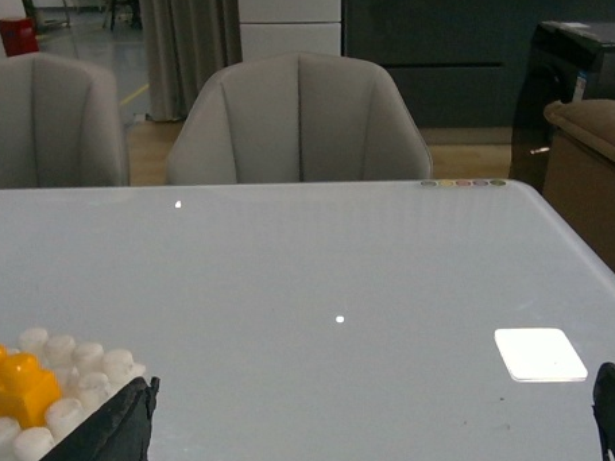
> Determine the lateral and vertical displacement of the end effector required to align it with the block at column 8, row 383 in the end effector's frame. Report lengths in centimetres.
23.0 cm to the left, 20.7 cm down.
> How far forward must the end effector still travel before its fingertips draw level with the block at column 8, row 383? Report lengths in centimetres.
22.0 cm.
